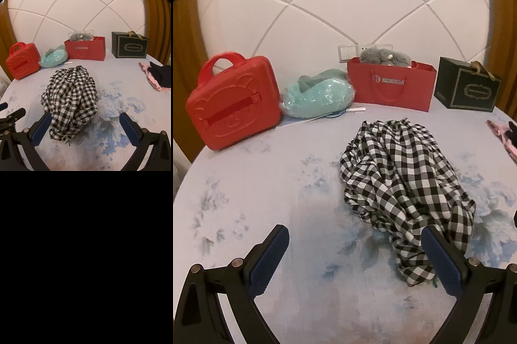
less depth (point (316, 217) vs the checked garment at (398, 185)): checked garment at (398, 185)
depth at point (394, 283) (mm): 216
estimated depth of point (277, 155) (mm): 428
